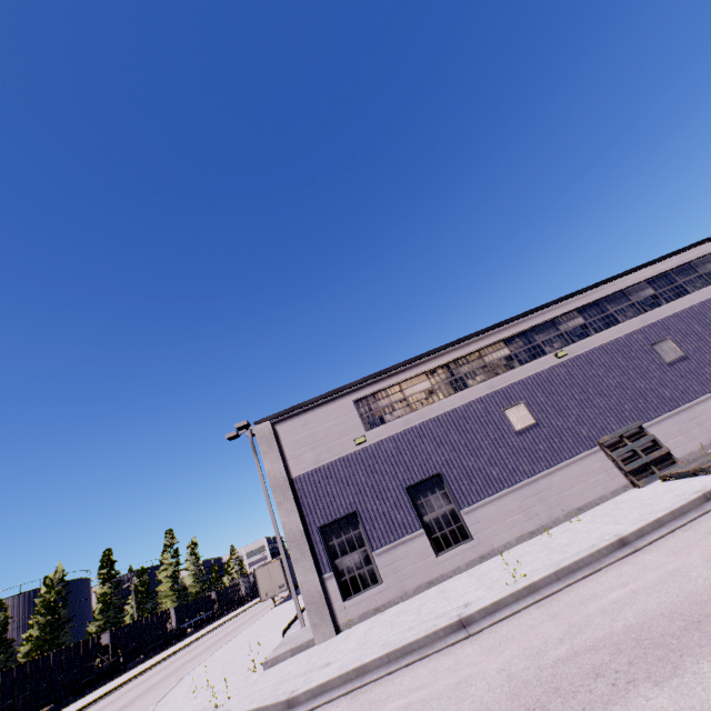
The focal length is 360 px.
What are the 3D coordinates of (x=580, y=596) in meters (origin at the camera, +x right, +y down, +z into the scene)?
(4.44, 4.74, 7.01)

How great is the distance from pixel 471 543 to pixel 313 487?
601 centimetres

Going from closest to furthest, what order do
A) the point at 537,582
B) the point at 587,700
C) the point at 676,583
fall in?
the point at 587,700 < the point at 676,583 < the point at 537,582

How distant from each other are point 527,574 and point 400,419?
6.88 meters

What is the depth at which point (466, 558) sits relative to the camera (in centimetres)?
1234

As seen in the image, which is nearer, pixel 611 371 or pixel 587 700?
pixel 587 700

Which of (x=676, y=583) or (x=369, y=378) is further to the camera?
(x=369, y=378)

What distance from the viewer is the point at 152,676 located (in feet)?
83.7

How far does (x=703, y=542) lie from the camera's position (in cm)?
686

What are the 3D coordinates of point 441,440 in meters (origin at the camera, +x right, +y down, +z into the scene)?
(3.42, 3.38, 14.13)

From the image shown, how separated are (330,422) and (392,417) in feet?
8.51

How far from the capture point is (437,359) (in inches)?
617

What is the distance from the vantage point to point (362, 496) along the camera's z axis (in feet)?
44.0

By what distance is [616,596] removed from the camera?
636 centimetres

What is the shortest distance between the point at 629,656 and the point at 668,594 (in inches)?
67.5

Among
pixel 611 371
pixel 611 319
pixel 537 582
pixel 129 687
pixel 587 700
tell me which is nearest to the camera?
pixel 587 700

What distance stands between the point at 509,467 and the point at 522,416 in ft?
7.11

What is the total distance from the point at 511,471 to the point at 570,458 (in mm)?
2309

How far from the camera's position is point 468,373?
50.7ft

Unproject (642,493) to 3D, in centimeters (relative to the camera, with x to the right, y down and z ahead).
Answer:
(933, 450, 1155)

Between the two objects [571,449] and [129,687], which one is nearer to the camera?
[571,449]

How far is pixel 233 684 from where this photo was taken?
11.3 m

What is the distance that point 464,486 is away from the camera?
43.8ft
